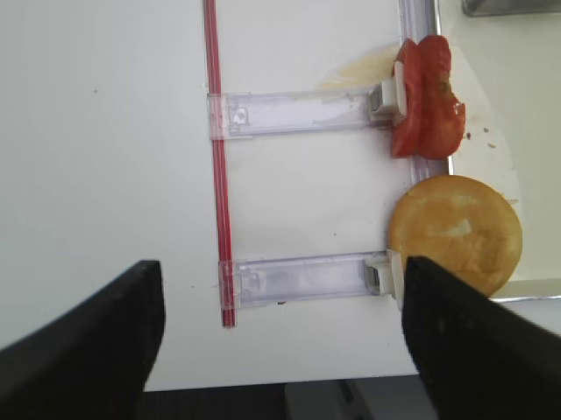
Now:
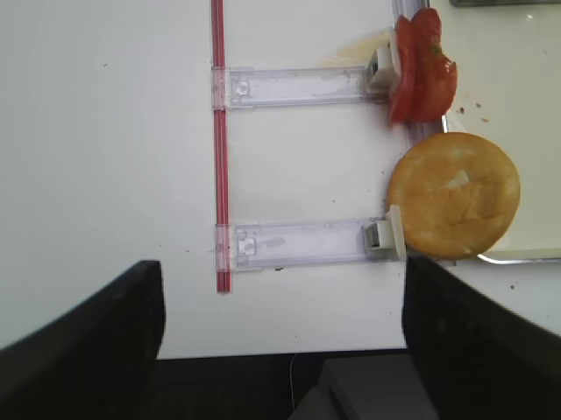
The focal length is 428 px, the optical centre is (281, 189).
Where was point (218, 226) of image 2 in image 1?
[221, 263]
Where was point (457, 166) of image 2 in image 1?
[460, 214]
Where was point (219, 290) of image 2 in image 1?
[224, 325]
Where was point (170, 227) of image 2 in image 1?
[173, 264]
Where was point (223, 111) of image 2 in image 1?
[221, 141]
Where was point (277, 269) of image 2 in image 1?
[280, 303]
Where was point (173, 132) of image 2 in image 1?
[171, 165]
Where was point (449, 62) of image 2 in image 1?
[457, 103]
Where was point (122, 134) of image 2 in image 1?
[118, 168]
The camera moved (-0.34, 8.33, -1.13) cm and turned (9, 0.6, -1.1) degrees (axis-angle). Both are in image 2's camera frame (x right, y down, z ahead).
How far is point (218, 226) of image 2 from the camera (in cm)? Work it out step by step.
Match in image 1: (221, 263)
Lens distortion: small
Without the rotation = (221, 263) rotated by (-9, -0.6, 1.1) degrees = (212, 334)
Disparity in y = 334 − 226 = 108 px
Pixels from centre = 334 − 189 = 145 px
Depth = (focal length × move down − pixels from centre × move ahead) ÷ disparity = (428 × 8.33 − 145 × (-1.13)) ÷ 108 = (3565.24 − (-163.85)) ÷ 108 = 3729.09 ÷ 108 = 34.5 cm
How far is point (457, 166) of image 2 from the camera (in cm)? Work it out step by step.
Match in image 1: (460, 214)
Lens distortion: small
Without the rotation = (460, 214) rotated by (-9, -0.6, 1.1) degrees = (458, 286)
Disparity in y = 286 − 166 = 120 px
Pixels from centre = 286 − 189 = 97 px
Depth = (focal length × move down − pixels from centre × move ahead) ÷ disparity = (428 × 8.33 − 97 × (-1.13)) ÷ 120 = (3565.24 − (-109.61)) ÷ 120 = 3674.85 ÷ 120 = 30.6 cm
